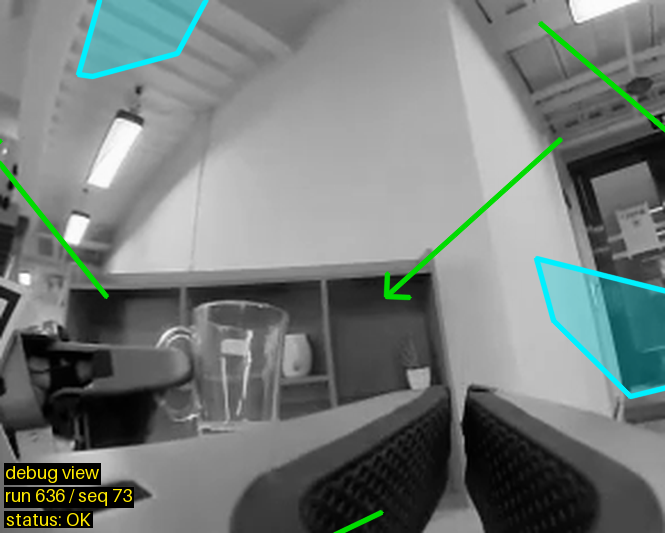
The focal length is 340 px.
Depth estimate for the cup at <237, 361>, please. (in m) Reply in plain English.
Depth: 0.3 meters.
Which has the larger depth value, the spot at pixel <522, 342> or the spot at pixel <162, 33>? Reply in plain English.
The spot at pixel <162, 33>, by depth.
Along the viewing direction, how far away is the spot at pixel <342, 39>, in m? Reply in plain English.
The depth is 1.5 meters.
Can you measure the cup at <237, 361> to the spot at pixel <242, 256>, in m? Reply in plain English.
Around 1.6 meters.
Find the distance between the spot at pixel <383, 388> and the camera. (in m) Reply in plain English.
Close to 0.8 meters.
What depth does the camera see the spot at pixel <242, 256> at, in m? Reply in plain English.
About 1.8 meters from the camera.
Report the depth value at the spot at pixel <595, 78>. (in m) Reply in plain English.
Roughly 1.7 meters from the viewpoint.
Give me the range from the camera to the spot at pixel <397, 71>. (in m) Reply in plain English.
About 1.2 meters.
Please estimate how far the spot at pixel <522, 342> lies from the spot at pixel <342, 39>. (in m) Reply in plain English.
approx 1.5 meters
